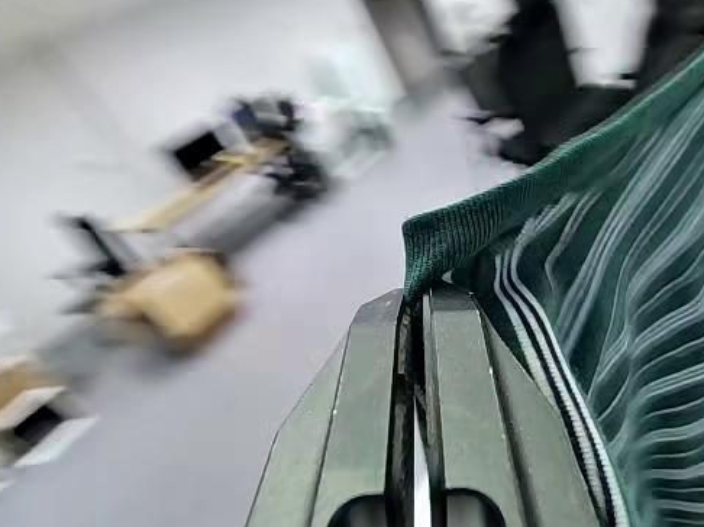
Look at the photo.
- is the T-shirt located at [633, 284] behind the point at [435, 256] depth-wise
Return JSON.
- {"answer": true}
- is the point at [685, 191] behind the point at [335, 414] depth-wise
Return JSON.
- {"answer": true}
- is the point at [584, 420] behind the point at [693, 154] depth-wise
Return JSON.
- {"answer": false}
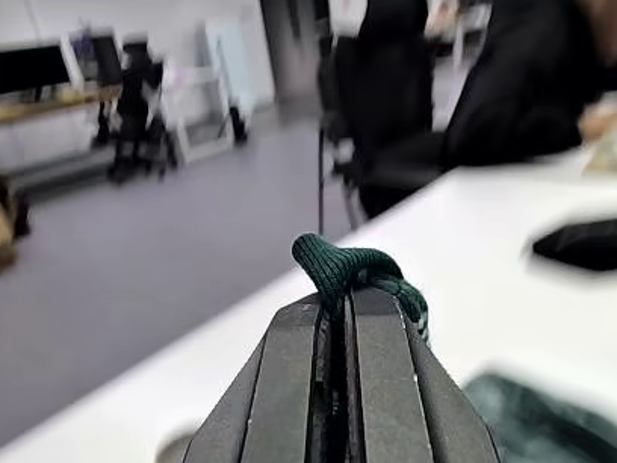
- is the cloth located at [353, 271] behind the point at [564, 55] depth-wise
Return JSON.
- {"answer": false}
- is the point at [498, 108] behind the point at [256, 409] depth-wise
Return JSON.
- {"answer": true}
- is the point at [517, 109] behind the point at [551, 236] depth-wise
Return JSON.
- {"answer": true}
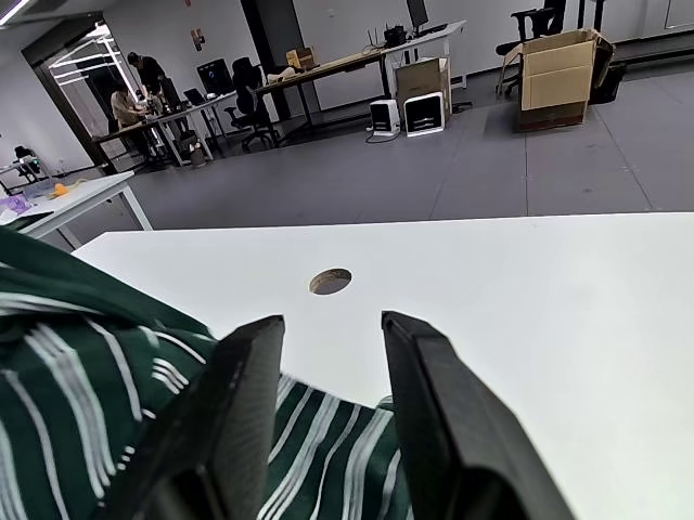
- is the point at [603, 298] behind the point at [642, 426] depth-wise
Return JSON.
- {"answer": true}
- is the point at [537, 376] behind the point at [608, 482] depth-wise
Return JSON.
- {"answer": true}
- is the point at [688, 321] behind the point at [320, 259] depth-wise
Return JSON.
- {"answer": false}
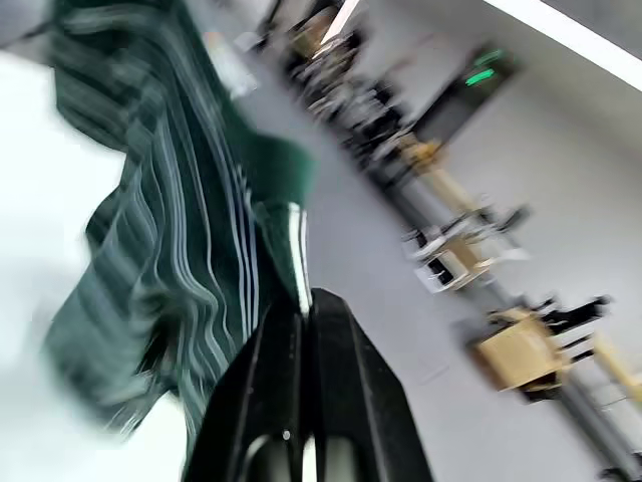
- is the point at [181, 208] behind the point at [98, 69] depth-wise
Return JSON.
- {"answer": false}
